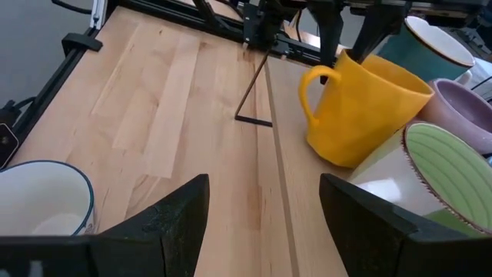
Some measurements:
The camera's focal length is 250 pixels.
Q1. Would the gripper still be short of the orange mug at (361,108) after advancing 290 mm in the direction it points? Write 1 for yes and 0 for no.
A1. 0

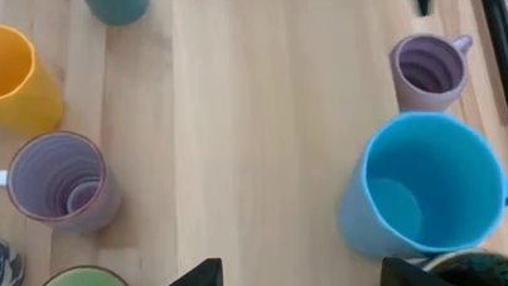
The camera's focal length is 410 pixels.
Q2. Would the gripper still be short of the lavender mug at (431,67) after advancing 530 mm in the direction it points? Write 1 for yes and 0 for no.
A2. 0

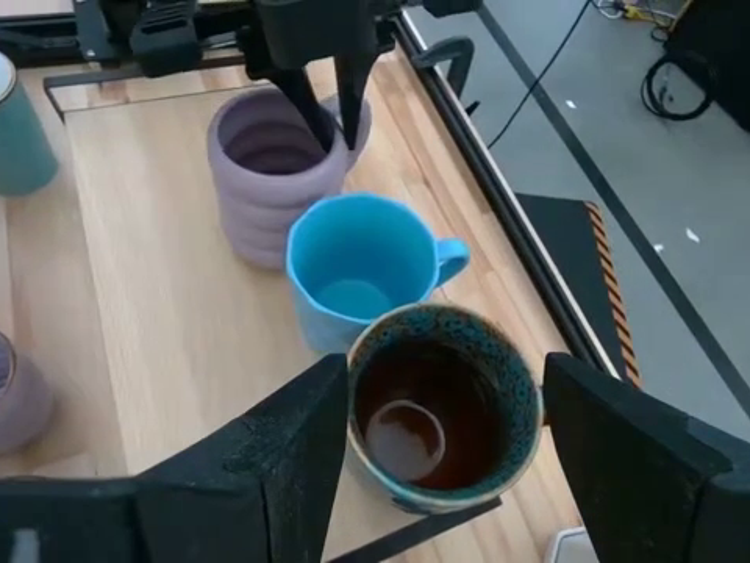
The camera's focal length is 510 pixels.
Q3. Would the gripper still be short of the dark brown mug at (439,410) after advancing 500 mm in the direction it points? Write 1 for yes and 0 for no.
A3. 0

